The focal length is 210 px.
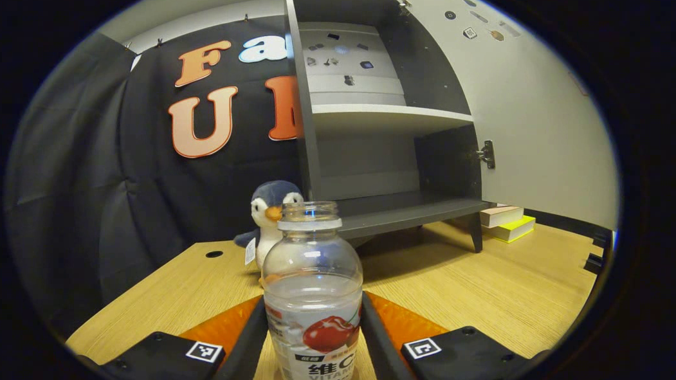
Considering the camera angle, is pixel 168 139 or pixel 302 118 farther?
pixel 168 139

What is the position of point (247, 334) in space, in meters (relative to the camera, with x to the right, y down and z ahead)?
(-0.045, 0.087, 0.075)

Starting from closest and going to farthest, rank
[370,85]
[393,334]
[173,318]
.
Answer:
[393,334], [173,318], [370,85]

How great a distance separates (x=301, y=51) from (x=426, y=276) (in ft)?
1.634

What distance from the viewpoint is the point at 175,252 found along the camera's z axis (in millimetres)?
655

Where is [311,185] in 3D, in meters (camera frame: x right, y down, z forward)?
(-0.036, -0.007, 0.281)

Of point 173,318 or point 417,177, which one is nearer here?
point 173,318

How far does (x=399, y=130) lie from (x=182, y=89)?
890 millimetres

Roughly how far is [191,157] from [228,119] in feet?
0.727

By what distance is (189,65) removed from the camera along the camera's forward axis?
0.604 m

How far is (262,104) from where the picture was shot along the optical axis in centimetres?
68.6

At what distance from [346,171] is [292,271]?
46.6 centimetres

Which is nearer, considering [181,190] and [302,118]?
[302,118]

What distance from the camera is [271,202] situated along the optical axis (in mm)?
330

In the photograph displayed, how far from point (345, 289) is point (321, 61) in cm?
71.3

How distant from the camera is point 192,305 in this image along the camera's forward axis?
0.252 m

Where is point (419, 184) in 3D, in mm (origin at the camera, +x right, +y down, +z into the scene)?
(250, -23, 599)

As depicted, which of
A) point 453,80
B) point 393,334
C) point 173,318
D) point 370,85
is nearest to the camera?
point 393,334

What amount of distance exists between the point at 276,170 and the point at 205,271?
0.449 m

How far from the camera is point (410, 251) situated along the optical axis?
45.8 centimetres

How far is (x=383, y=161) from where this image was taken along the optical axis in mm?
572

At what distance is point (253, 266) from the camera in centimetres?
46.0

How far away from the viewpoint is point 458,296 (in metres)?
0.249
